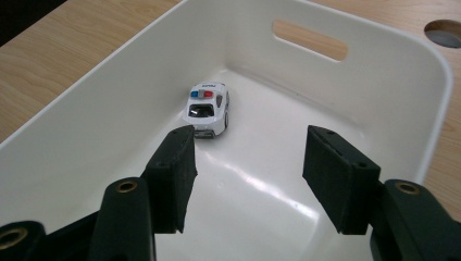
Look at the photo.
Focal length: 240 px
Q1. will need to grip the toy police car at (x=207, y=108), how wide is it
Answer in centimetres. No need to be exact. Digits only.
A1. 4

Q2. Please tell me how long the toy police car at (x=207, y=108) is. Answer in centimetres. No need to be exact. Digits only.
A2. 6

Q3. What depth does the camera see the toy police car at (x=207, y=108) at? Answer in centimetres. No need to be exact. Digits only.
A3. 22

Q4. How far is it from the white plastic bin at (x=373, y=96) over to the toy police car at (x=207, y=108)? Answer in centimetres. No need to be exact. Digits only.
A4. 14

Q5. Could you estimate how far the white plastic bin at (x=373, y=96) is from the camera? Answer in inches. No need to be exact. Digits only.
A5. 8

